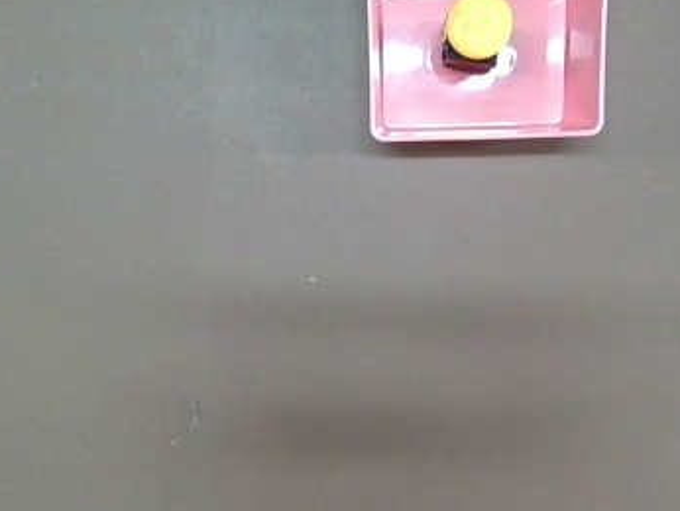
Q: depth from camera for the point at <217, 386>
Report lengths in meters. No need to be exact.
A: 0.58 m.
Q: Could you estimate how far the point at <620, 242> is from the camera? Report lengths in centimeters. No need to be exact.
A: 55 cm.
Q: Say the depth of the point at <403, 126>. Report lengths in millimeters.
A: 548 mm.
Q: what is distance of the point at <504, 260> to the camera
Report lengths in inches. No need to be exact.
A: 22 in.
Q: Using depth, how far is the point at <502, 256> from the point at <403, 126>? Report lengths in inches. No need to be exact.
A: 5 in.
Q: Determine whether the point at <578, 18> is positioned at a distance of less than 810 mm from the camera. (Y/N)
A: Y.
